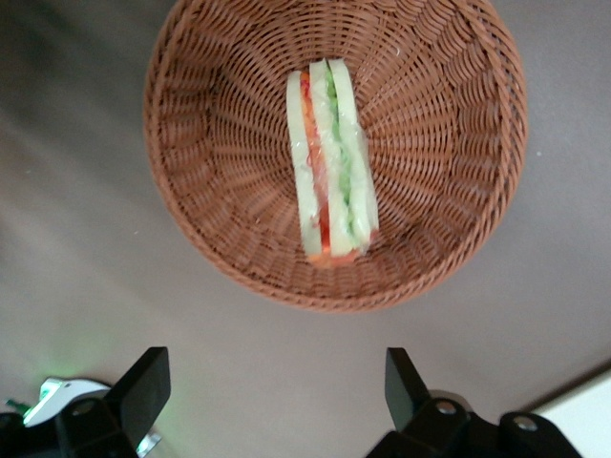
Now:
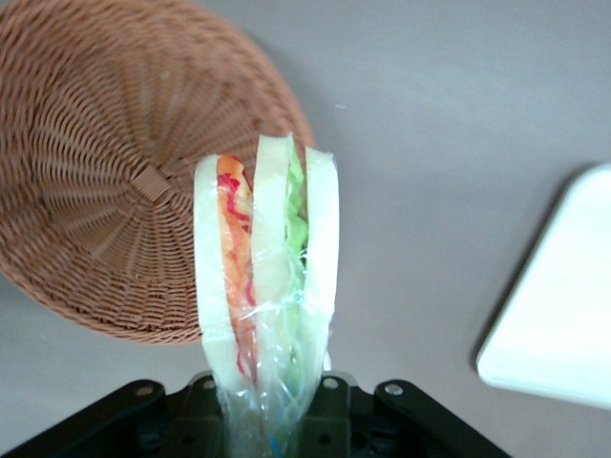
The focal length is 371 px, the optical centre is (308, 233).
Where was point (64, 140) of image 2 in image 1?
[263, 69]
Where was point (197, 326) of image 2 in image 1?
[299, 293]
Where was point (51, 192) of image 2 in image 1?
[222, 110]
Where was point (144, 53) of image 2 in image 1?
[391, 23]
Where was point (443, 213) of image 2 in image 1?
[569, 291]
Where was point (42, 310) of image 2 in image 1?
[150, 209]
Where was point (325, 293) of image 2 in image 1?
moved
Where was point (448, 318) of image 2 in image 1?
[510, 379]
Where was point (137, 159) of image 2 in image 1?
hidden
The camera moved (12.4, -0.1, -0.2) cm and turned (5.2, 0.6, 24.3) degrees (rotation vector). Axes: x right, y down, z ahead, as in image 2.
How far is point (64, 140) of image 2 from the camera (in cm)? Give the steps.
Match in image 1: (263, 69)
Lens distortion: small
Without the rotation = (263, 69) rotated by (-5.2, -0.6, -24.3) degrees = (206, 139)
Shift in x = 206 − 64 = 142 px
Pixels from centre = 206 − 308 = -102 px
Depth = (focal length × move right − pixels from centre × move ahead) ÷ shift = (371 × 12.4 − (-102) × (-0.2)) ÷ 142 = (4600.4 − 20.4) ÷ 142 = 4580 ÷ 142 = 32.3 cm
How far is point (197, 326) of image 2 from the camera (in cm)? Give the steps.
Match in image 1: (299, 293)
Lens distortion: small
Without the rotation = (299, 293) rotated by (-5.2, -0.6, -24.3) degrees = (328, 326)
Shift in x = 328 − 197 = 131 px
Pixels from centre = 328 − 308 = 20 px
Depth = (focal length × move right − pixels from centre × move ahead) ÷ shift = (371 × 12.4 − 20 × (-0.2)) ÷ 131 = (4600.4 − (-4)) ÷ 131 = 4604.4 ÷ 131 = 35.1 cm
